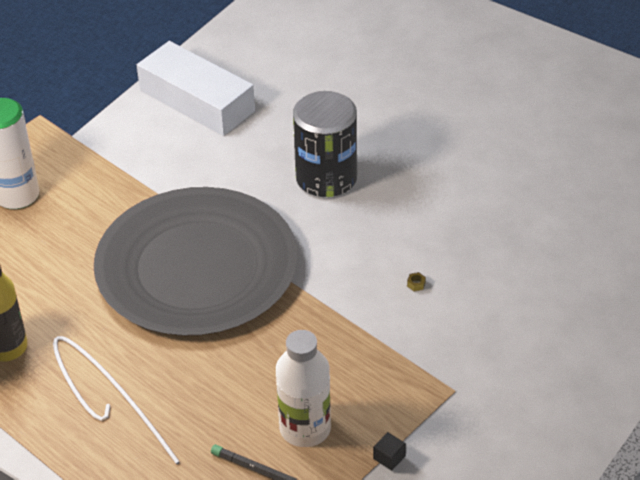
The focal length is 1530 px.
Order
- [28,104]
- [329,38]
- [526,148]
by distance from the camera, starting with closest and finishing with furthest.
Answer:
[526,148] < [329,38] < [28,104]

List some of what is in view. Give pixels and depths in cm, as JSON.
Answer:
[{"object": "plate", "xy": [195, 260], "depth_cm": 173.6}, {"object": "cube", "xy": [389, 451], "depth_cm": 152.0}]

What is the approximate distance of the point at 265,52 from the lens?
6.575ft

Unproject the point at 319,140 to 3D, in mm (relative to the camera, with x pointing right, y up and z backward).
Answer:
(-1, 113, -1741)

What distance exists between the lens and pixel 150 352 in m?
1.647

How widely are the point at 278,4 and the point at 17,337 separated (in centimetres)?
67.2

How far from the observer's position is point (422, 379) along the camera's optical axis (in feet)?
5.294

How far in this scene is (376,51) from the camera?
200.1 cm

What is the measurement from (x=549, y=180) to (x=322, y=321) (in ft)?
1.147

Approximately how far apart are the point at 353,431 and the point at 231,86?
0.523 m

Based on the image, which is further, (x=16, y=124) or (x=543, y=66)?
(x=543, y=66)

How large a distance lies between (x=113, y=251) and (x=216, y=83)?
11.07 inches

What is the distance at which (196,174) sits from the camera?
1844mm

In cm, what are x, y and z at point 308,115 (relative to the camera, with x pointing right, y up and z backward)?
(-1.3, 14.3, -174.8)

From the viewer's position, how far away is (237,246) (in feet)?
5.741

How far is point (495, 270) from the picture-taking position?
5.654 feet

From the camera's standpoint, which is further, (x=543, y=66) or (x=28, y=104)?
(x=28, y=104)

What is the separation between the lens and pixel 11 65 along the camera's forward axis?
3.011 metres
